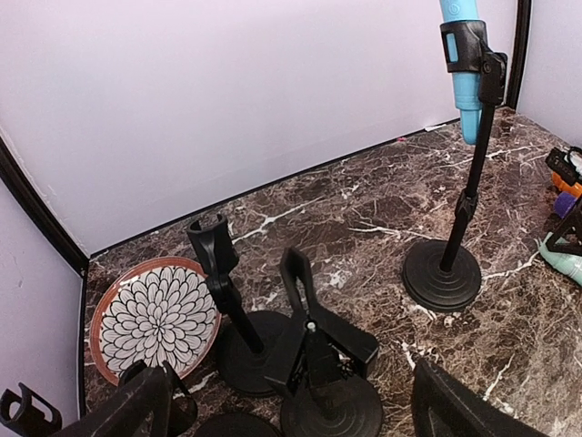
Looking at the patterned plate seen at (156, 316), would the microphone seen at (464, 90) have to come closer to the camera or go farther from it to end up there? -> farther
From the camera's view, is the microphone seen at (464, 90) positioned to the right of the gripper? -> yes
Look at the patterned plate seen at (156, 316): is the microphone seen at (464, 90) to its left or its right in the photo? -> right
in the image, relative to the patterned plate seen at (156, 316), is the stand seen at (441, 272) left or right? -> right
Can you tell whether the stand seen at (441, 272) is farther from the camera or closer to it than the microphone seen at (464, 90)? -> farther
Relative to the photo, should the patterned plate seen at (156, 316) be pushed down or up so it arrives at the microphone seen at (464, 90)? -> up
